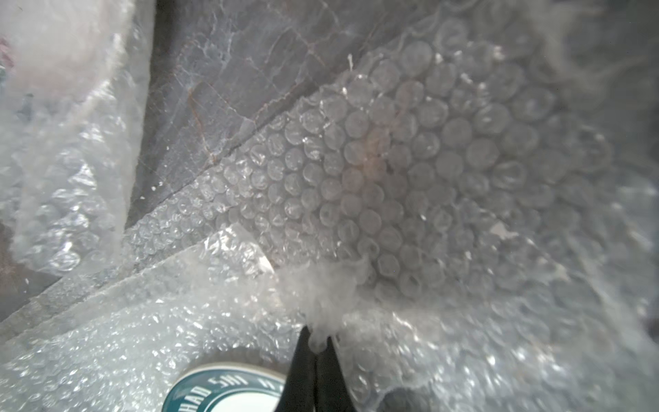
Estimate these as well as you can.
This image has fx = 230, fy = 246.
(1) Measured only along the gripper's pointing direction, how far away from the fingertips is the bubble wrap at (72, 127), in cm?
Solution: 5
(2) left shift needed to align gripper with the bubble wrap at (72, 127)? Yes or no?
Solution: yes
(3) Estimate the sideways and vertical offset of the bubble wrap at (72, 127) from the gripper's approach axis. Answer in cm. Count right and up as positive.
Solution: -12, 7
